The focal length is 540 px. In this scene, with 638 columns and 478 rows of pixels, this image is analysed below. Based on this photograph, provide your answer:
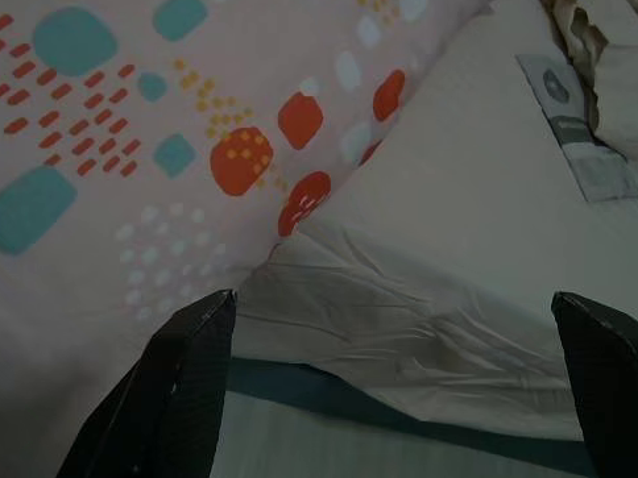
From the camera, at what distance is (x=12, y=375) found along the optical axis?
23.5cm

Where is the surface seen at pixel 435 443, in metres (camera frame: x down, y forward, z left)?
(0.352, 0.895, -0.201)

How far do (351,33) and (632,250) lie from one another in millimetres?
488

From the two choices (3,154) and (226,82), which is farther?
(226,82)

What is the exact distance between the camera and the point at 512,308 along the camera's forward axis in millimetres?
482

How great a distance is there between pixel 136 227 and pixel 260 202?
0.218 feet

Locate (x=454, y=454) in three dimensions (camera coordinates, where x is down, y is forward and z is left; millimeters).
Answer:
(377, 902, -235)

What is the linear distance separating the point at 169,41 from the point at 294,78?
0.228 feet

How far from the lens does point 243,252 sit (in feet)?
0.941

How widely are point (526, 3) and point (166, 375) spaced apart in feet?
2.684

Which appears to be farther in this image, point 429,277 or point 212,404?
point 429,277

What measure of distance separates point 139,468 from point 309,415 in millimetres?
787

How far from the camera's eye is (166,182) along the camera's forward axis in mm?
253

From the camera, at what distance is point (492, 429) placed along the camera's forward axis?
25.30 inches

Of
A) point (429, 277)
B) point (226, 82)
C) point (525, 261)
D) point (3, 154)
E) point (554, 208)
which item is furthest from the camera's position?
point (554, 208)

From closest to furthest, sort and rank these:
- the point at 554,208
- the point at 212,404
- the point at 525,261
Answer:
the point at 212,404 < the point at 525,261 < the point at 554,208

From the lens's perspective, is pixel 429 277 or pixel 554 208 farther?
pixel 554 208

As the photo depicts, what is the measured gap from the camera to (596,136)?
26.68 inches

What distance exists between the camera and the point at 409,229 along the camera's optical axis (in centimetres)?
45.0

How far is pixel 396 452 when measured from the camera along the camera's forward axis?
2.808ft

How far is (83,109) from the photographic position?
0.237 meters

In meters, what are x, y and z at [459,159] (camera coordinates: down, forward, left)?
(-0.079, 0.521, -0.141)

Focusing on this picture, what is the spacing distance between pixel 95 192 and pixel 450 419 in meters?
0.525
